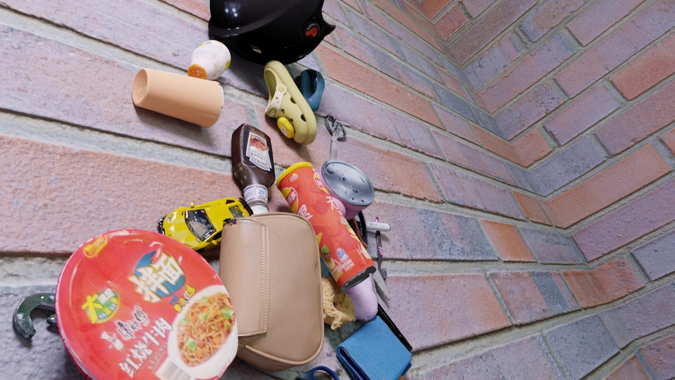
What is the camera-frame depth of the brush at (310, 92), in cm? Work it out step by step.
Opposite edges: (296, 76), (317, 110)
True span parallel to the image plane ≈ 9.2 cm
Apparent span = sqrt((317 - 296)^2 + (110 - 76)^2) = 40 px
Focal length ≈ 480 px
Depth = focal length * true span / apparent span = 480 * 9.2 / 40 = 110.4 cm
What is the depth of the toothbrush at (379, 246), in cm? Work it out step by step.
Opposite edges: (375, 217), (384, 280)
True span parallel to the image plane ≈ 13.2 cm
Apparent span = sqrt((384 - 375)^2 + (280 - 217)^2) = 64 px
Depth = focal length * true span / apparent span = 480 * 13.2 / 64 = 99.0 cm
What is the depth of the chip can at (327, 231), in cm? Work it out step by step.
Opposite edges: (288, 167), (361, 282)
True span parallel to the image plane ≈ 22.4 cm
Apparent span = sqrt((361 - 288)^2 + (282 - 167)^2) = 136 px
Depth = focal length * true span / apparent span = 480 * 22.4 / 136 = 79.1 cm
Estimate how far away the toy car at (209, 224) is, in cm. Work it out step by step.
Opposite edges: (161, 233), (246, 203)
True span parallel to the image plane ≈ 12.7 cm
Apparent span = sqrt((246 - 161)^2 + (233 - 203)^2) = 90 px
Depth = focal length * true span / apparent span = 480 * 12.7 / 90 = 67.7 cm
